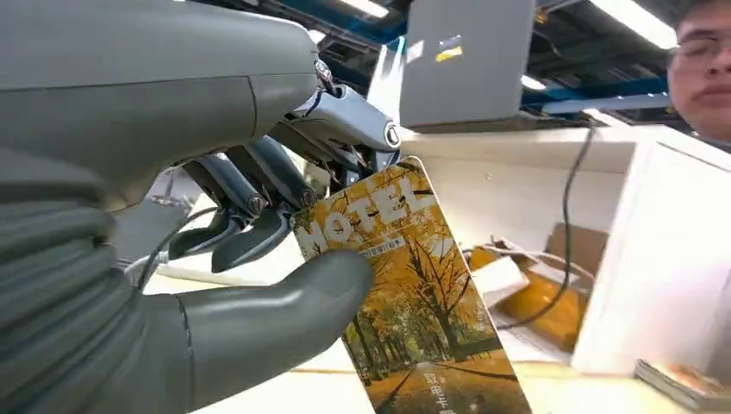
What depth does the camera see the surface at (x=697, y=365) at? About 40.8 cm from the camera.
